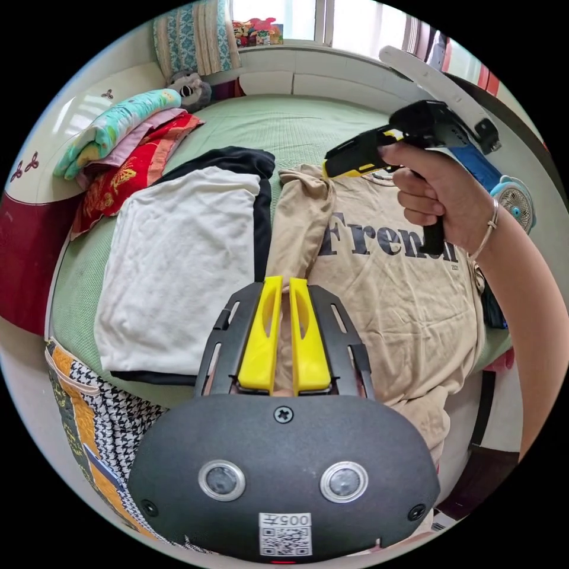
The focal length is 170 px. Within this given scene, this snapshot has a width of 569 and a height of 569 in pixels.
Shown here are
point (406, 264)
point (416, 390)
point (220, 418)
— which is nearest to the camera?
point (220, 418)

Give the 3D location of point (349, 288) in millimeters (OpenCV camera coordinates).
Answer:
(115, -2, 291)

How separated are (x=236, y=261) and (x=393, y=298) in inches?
11.66

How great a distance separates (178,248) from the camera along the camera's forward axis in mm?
230

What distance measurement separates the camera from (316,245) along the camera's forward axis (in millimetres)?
291

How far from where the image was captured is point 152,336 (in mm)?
205

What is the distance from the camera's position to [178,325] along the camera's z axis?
0.217m

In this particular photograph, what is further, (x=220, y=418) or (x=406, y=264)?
(x=406, y=264)

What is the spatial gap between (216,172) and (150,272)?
221 mm

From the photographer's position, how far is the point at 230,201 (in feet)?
0.809

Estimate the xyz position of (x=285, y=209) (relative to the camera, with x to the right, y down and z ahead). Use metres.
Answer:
(-0.001, -0.158, 0.307)

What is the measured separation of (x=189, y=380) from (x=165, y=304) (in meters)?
0.125

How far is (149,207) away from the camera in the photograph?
23.6cm

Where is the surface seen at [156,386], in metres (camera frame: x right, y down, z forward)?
(-0.261, 0.196, 0.235)

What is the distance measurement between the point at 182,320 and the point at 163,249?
0.125 metres

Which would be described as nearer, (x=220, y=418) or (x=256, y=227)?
(x=220, y=418)

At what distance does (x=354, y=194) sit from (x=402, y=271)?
0.715ft

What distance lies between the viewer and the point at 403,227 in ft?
1.100

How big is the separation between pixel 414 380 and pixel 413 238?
12.71 inches

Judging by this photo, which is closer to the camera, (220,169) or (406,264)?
(220,169)

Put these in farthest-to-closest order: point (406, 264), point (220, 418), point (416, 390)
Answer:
1. point (406, 264)
2. point (416, 390)
3. point (220, 418)

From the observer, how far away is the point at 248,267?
0.819ft

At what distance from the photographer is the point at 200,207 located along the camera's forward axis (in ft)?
0.794
